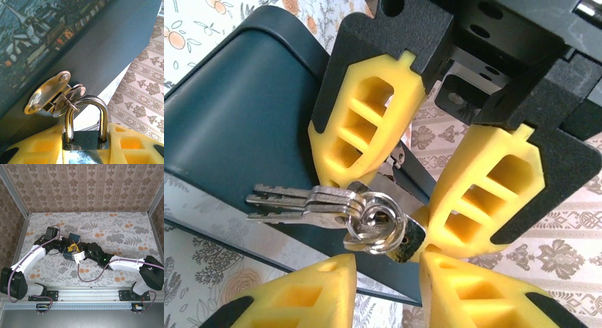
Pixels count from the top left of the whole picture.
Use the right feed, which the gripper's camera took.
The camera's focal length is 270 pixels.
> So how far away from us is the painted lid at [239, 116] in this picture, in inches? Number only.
3.2
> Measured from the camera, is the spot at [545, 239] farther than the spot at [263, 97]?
Yes
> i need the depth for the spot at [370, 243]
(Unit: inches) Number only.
3.1
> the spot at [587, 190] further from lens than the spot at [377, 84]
Yes
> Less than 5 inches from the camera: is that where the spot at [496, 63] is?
Yes
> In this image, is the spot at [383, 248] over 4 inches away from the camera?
No
